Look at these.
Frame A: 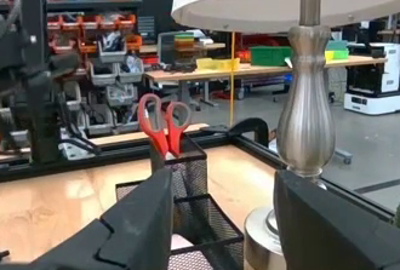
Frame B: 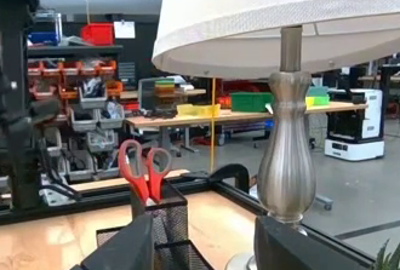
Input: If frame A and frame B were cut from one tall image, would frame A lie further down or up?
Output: down
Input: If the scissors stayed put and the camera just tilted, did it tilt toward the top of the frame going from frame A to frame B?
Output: yes
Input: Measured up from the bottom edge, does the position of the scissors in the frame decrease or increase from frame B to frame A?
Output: increase
